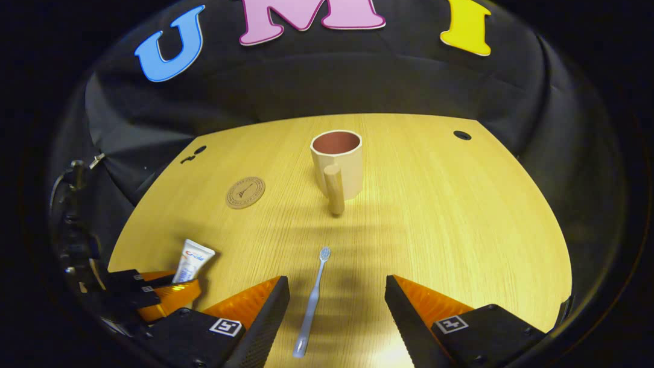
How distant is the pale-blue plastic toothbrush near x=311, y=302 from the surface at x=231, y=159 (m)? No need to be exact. Roughly 0.44 meters.
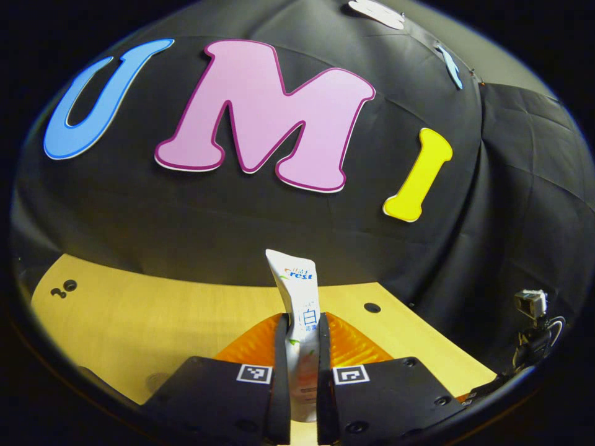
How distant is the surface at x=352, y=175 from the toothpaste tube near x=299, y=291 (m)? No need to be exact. Roughly 0.33 meters.
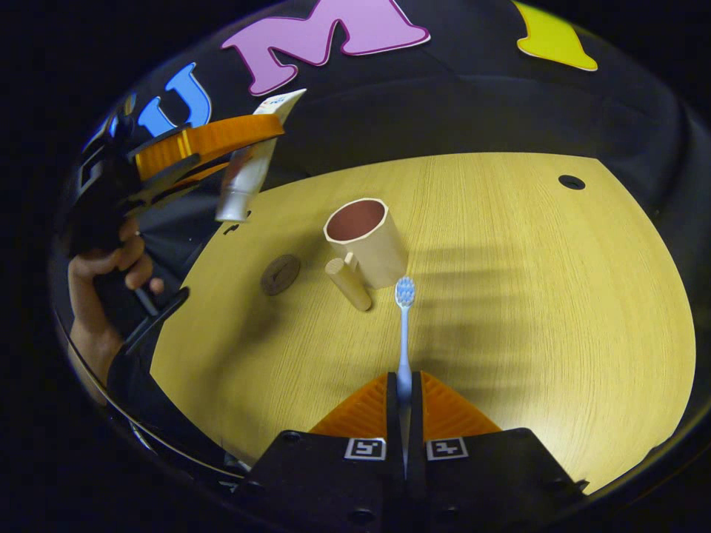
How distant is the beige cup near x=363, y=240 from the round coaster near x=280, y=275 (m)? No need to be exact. Roughly 0.22 meters.
